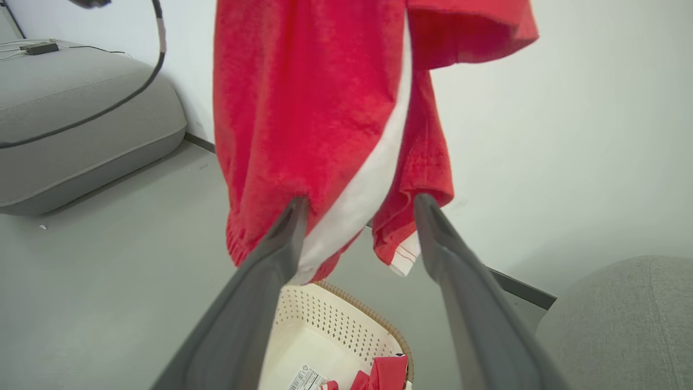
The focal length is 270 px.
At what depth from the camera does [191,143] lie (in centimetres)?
115.6

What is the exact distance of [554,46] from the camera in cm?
34.4

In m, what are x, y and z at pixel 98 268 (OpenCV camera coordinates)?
(-0.631, 0.187, 0.657)

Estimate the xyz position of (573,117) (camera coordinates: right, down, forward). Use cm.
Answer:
(31.8, -10.9, 37.1)

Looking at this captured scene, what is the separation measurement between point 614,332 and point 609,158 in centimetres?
23.9

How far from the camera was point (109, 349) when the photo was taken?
0.513 meters

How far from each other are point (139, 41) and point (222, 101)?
44.83 inches

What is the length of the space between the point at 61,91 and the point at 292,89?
994mm

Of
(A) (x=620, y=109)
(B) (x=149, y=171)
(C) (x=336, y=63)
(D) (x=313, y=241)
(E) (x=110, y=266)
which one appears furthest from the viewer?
(B) (x=149, y=171)

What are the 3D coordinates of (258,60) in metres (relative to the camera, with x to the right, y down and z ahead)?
(-0.036, -0.054, 0.108)

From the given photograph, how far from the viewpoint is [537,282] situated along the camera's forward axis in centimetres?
54.3

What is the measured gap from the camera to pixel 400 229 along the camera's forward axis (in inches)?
6.60

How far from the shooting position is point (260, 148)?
0.350 feet

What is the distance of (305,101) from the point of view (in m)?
0.107

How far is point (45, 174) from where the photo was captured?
0.686 meters

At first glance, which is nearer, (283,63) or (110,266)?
(283,63)

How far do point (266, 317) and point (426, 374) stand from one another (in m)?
0.537

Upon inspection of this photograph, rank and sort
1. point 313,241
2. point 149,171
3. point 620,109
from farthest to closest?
1. point 149,171
2. point 620,109
3. point 313,241

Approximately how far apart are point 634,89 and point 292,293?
590 mm

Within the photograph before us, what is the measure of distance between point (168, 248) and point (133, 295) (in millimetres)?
137

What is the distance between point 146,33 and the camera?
85.0cm

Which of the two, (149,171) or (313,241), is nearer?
(313,241)

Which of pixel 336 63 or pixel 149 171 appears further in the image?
pixel 149 171
